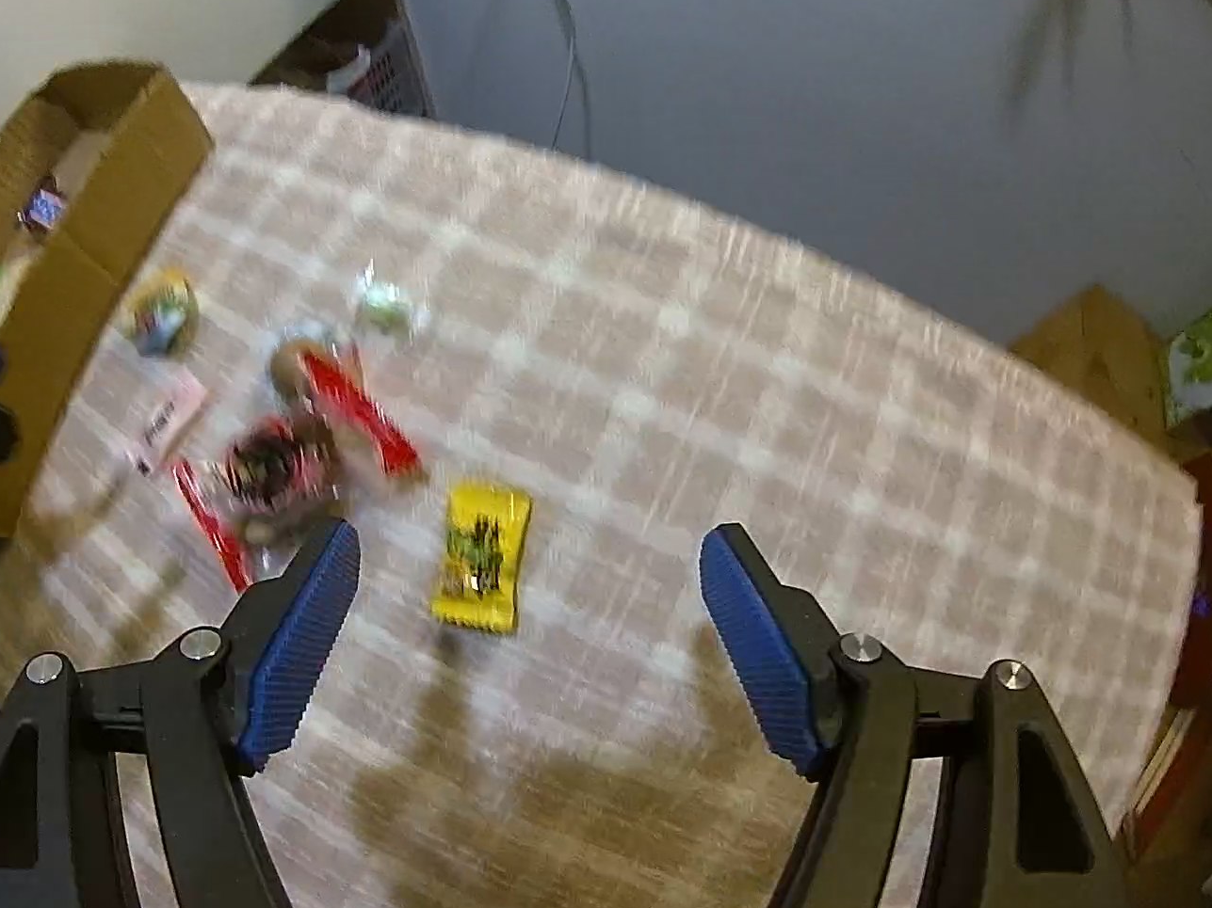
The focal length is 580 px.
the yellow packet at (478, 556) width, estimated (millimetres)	26
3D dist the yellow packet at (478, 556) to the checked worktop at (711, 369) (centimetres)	10.7
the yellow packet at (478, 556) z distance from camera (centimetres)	18.3
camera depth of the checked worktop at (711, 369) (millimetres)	208
